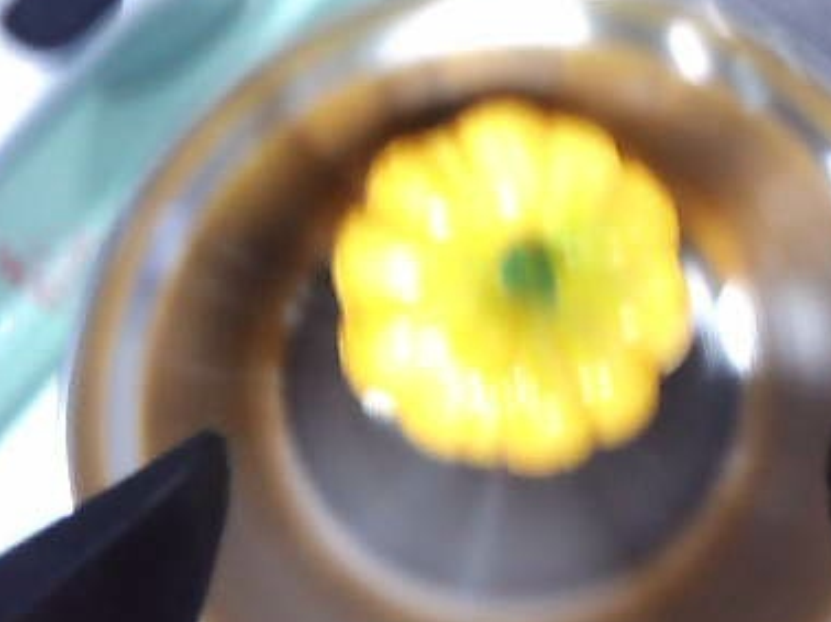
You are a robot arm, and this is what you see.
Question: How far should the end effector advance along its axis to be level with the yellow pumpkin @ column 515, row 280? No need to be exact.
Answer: ~0.08 m

